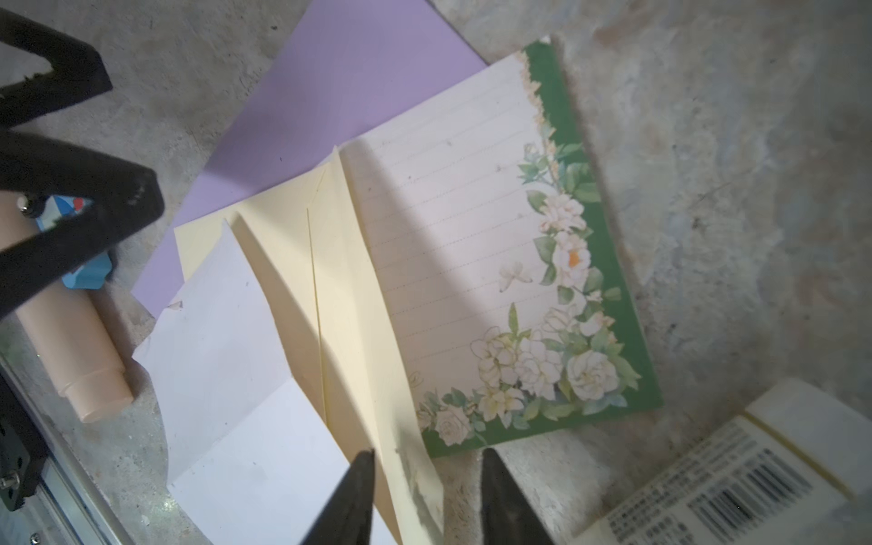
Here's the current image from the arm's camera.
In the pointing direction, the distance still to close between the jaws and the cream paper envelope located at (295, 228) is three inches.
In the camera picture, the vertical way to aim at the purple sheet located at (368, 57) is up.
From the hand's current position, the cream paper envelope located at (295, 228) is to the left.
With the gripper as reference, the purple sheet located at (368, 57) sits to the left.
